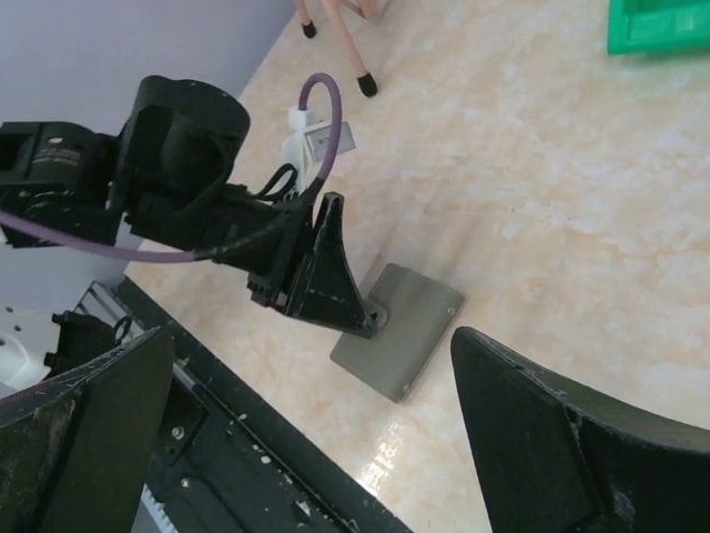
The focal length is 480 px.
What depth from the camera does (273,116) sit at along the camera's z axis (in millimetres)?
699

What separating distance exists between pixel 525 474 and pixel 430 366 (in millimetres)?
306

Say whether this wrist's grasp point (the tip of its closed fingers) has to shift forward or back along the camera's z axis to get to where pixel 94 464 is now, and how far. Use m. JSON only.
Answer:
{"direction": "back", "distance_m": 0.056}

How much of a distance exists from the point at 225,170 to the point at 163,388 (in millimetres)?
173

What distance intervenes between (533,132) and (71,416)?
0.45m

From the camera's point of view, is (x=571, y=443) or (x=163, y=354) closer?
(x=571, y=443)

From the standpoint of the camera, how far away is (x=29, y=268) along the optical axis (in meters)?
0.69

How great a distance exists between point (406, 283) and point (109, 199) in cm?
25.1

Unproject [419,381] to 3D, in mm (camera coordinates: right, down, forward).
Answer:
(53, 95, 399)

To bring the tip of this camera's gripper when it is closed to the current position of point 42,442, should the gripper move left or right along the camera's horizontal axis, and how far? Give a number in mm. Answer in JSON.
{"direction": "left", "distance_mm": 38}

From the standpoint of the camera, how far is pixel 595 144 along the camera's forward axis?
16.29 inches

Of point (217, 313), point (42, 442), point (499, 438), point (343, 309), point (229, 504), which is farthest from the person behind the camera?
point (217, 313)

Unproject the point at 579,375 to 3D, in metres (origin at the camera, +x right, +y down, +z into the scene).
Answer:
(0.155, 0.076, 0.341)

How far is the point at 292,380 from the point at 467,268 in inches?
7.81

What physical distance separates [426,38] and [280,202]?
0.38 metres

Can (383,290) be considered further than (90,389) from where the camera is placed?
Yes

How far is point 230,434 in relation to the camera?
1.558 ft

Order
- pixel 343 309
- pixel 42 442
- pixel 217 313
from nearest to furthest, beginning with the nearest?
pixel 42 442, pixel 343 309, pixel 217 313

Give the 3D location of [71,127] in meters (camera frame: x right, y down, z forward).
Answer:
(-0.179, -0.088, 0.290)

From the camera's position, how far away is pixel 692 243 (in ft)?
1.12

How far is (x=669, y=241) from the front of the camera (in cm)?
35.0

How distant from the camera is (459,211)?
1.491ft

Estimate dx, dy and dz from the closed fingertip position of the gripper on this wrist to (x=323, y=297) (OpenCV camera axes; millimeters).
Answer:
(-10, 1, 202)

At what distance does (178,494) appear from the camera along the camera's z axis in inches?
18.37

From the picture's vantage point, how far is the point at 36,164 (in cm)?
26.8

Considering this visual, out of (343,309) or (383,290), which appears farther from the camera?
(383,290)

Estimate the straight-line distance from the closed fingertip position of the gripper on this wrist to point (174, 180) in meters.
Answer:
0.17
